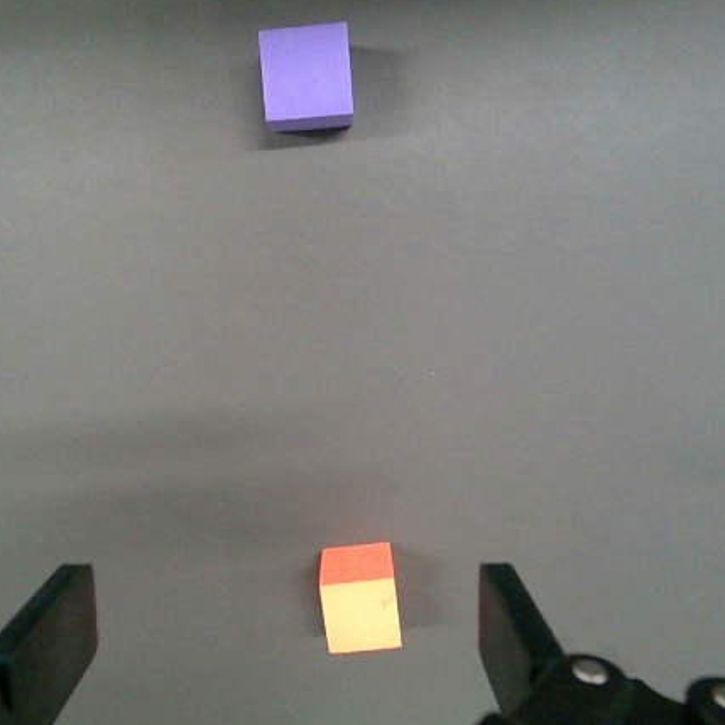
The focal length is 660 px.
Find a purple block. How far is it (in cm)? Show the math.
Pixel: (303, 58)
Edges: (262, 81), (351, 74)
Size in pixels = sqrt((351 - 262)^2 + (81 - 74)^2) = 89 px
Actual size: about 6.2 cm
Depth = focal length * actual size / size in pixels = 660 * 6.2 / 89 = 46.0 cm
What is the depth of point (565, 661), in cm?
11.1
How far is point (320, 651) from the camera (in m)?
0.61
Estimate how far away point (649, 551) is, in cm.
57.1
